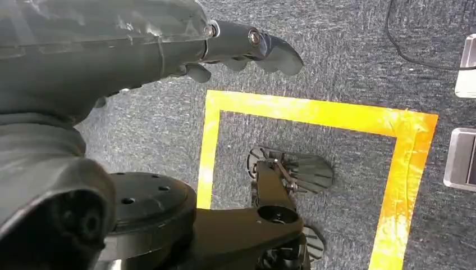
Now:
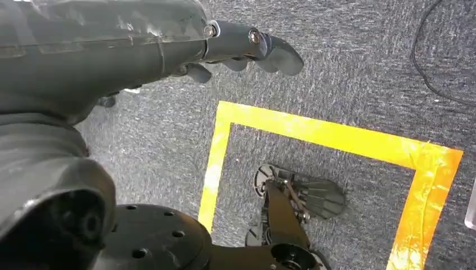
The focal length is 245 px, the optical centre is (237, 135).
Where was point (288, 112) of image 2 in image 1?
[274, 94]
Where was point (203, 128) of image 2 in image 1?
[194, 118]
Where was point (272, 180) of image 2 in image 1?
[263, 161]
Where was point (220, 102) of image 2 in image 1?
[208, 91]
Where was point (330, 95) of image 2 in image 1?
[312, 74]
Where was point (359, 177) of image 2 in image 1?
[345, 150]
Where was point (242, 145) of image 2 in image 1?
[233, 131]
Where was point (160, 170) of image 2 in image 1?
[156, 164]
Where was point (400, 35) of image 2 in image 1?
[373, 10]
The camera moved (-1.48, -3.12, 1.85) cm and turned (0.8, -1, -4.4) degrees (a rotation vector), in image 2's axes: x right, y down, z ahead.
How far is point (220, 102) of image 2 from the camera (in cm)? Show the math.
Same point in image 1: (208, 91)
Lens distortion: small
Corrected for the turn = (208, 91) rotated by (-0.8, 1, 4.4) degrees = (216, 93)
Parallax in y = 93 − 102 = -9 px, too small to triangulate
Estimated depth ≈ 74.7 cm
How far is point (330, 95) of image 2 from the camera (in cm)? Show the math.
Same point in image 1: (312, 74)
Lens distortion: small
Corrected for the turn = (312, 74) rotated by (-0.8, 1, 4.4) degrees = (321, 83)
Parallax in y = 83 − 95 = -12 px
Pixels from centre = 83 − 135 = -52 px
Depth = (focal length × move down − pixels from centre × move ahead) ÷ parallax = (245 × (-3.12) − (-52) × 1.85) ÷ (-12) = (-764.4 − (-96.2)) ÷ (-12) = -668.2 ÷ (-12) = 55.7 cm
